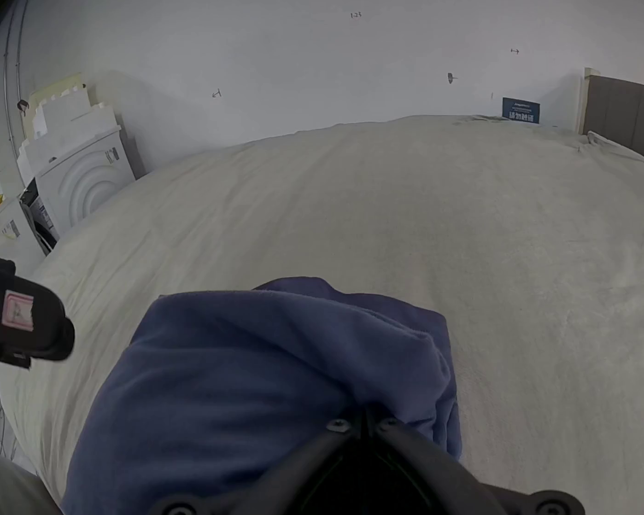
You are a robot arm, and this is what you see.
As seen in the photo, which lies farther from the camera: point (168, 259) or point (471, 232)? point (168, 259)
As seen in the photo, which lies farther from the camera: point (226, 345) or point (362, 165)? point (362, 165)
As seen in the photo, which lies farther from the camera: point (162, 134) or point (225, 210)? point (162, 134)
